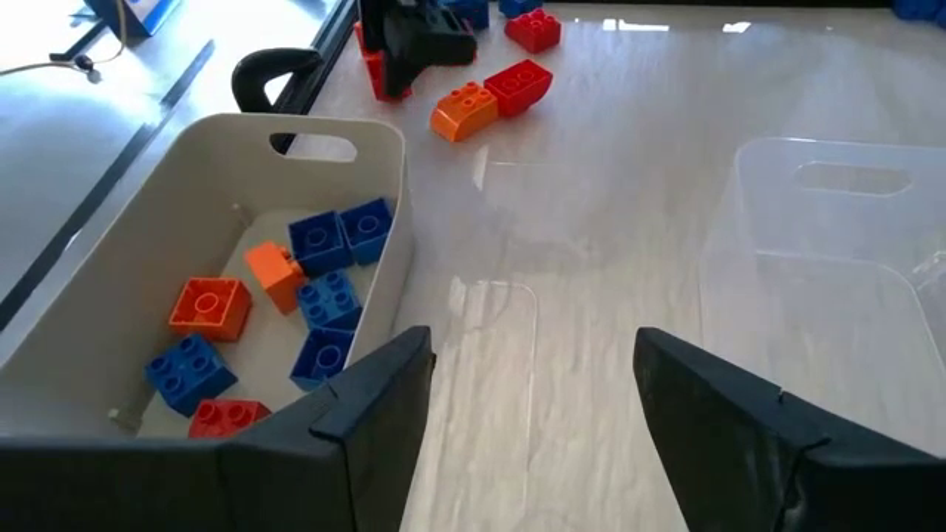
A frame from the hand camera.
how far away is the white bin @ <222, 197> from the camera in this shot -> 31.2 cm
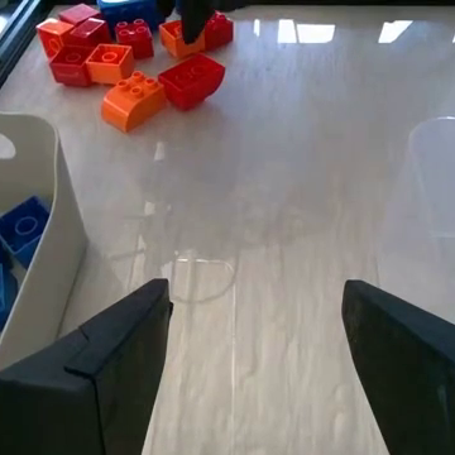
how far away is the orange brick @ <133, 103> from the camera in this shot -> 32.1 cm
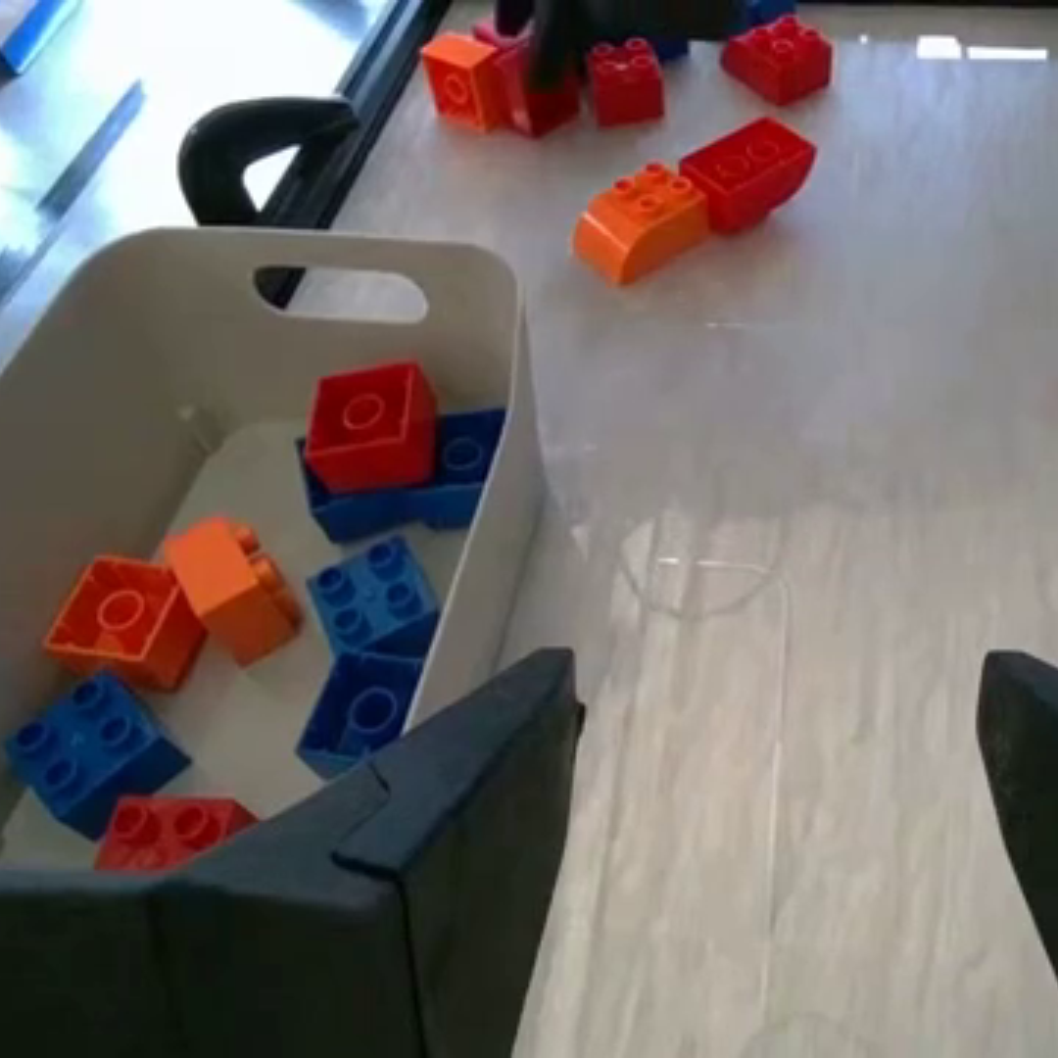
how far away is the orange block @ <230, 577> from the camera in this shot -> 27.0 cm
